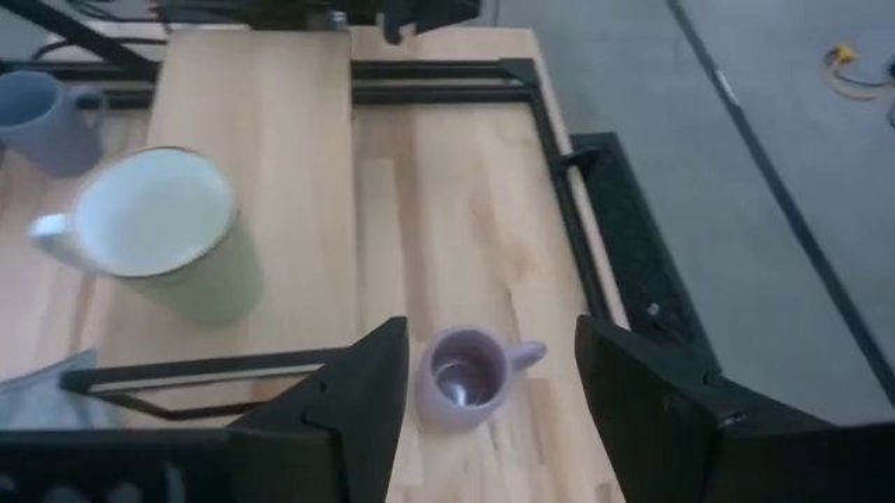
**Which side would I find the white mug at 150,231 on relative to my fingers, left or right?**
Left

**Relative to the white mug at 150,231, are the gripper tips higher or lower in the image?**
Lower

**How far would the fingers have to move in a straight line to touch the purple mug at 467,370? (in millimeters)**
364 millimeters

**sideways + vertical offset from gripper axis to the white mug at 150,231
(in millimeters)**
Left: 192 millimeters; down: 28 millimeters

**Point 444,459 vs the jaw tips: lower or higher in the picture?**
Lower

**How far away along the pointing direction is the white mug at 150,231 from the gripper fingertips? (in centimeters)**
16.5 centimeters

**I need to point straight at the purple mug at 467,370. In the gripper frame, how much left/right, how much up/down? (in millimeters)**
Right: 9 millimeters; down: 217 millimeters

